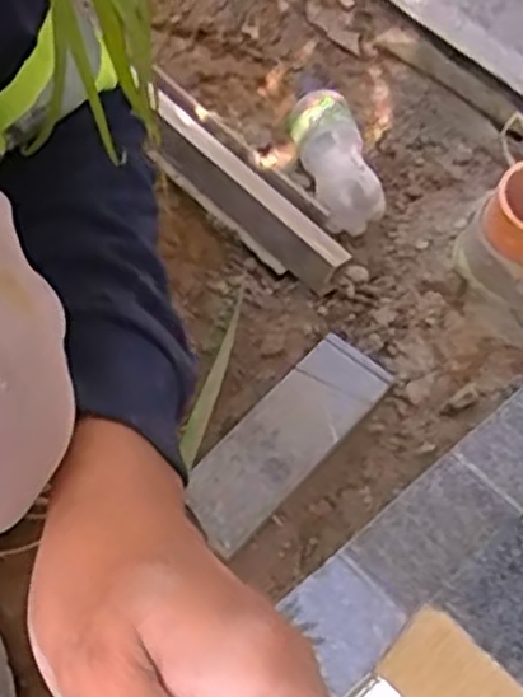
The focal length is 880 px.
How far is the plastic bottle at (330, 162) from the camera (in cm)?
81.6
